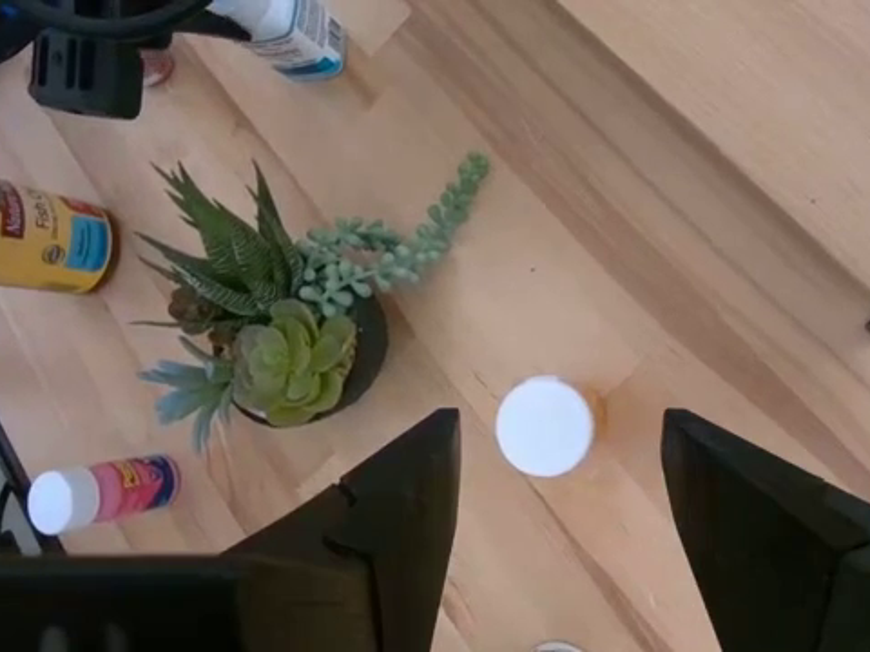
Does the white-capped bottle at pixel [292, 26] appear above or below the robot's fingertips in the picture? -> The white-capped bottle at pixel [292, 26] appears above the robot's fingertips in the picture.
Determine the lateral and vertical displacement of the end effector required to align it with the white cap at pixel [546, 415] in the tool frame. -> It's 4 millimeters right and 75 millimeters down in the gripper's frame.
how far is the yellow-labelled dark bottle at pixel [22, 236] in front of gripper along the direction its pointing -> Approx. 289 millimeters.
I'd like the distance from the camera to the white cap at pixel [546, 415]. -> Maybe 269 millimeters.
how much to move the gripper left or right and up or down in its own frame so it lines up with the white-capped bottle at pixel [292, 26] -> Go 144 millimeters left and 104 millimeters up.
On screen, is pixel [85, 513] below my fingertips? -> Yes.
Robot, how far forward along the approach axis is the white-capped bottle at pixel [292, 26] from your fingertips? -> 297 millimeters forward.
